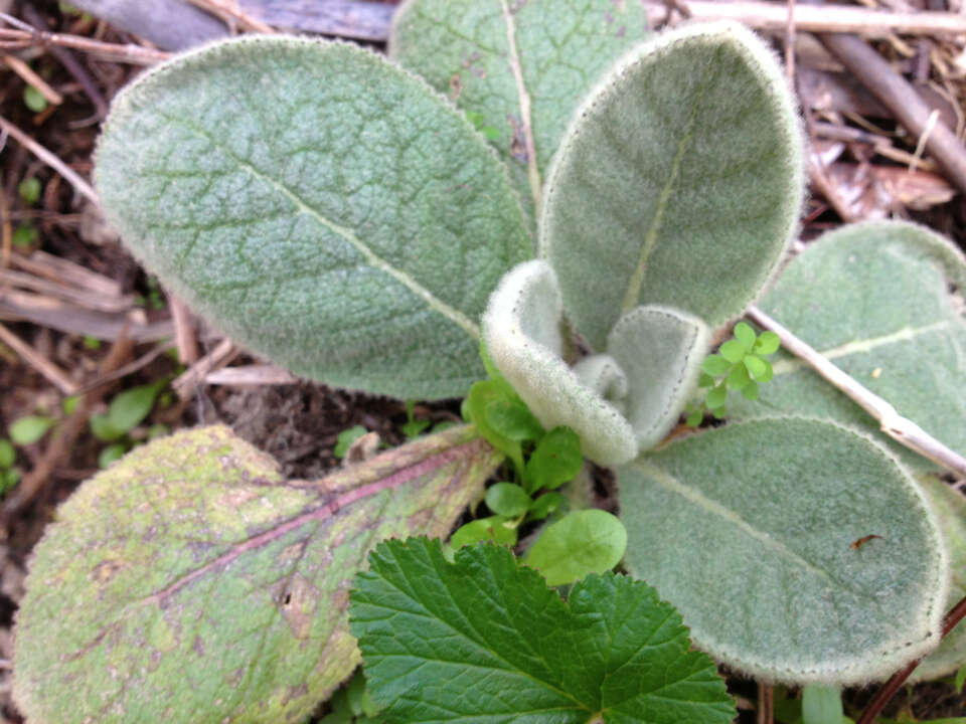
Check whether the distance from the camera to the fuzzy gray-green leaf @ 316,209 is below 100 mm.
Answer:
Nope
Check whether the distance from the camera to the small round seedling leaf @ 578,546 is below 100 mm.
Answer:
Nope
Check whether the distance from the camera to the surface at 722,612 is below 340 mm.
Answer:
Yep
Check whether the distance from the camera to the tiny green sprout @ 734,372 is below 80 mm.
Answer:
Nope
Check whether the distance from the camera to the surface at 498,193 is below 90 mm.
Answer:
Nope
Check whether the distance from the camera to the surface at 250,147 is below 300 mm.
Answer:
Yep
